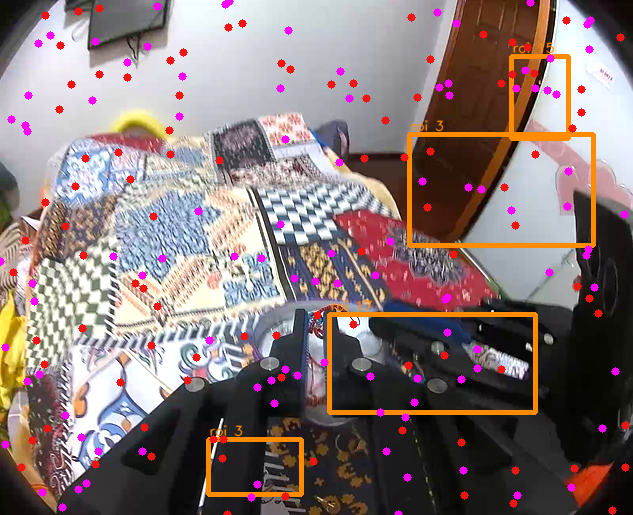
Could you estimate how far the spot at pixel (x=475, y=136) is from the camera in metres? Approximately 1.32 metres.
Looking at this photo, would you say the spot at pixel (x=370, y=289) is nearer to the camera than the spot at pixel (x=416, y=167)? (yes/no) Yes.
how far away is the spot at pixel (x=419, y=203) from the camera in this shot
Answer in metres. Approximately 1.62 metres.
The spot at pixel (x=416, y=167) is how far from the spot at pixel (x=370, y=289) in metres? Approximately 2.05 metres.
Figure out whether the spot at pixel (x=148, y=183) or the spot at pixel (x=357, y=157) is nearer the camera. The spot at pixel (x=148, y=183).
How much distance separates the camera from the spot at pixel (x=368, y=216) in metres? Approximately 0.33 metres.
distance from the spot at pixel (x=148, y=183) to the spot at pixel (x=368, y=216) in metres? Approximately 0.39 metres.
